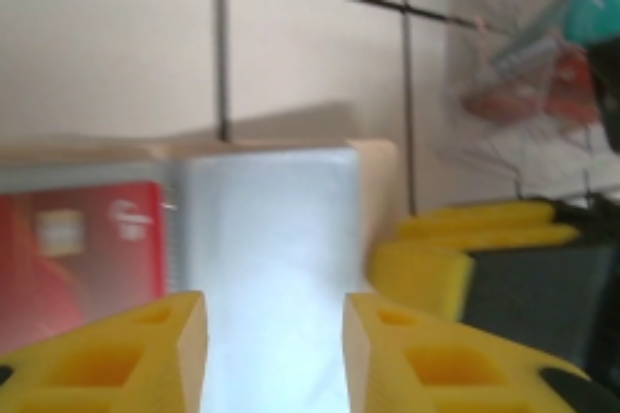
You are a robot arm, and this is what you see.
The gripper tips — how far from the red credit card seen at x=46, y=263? about 0.060 meters
